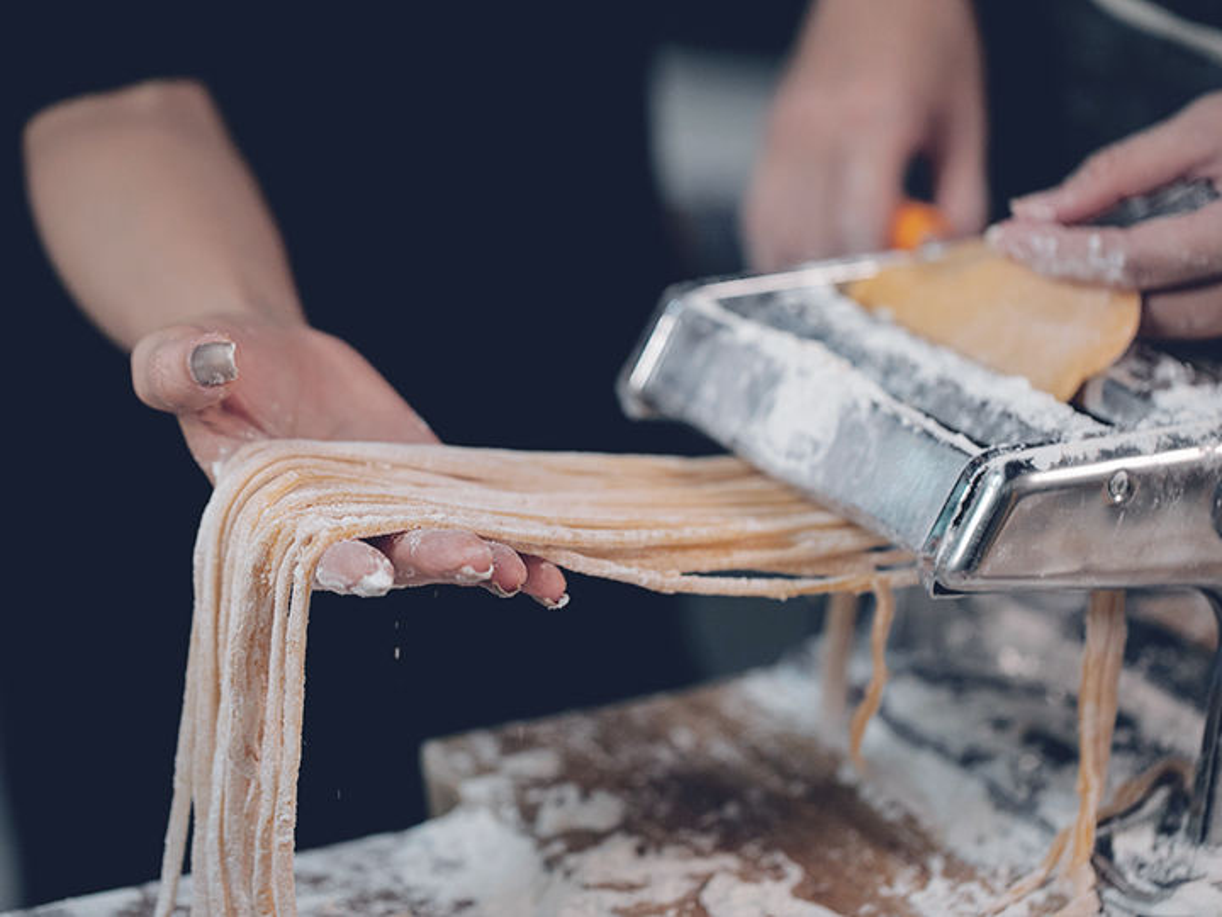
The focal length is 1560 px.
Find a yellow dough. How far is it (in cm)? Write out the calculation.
Pixel: (1007, 315)
Edges: (851, 284), (1129, 342)
Apparent size = sqrt((1129 - 851)^2 + (342 - 284)^2) = 284 px
Actual size ≈ 10.0 cm
Distance from the camera = focal length * actual size / apparent size = 1560 * 10.0 / 284 = 54.9 cm
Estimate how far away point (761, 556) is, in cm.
53.0
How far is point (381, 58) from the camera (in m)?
0.74
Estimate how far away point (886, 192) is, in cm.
71.3
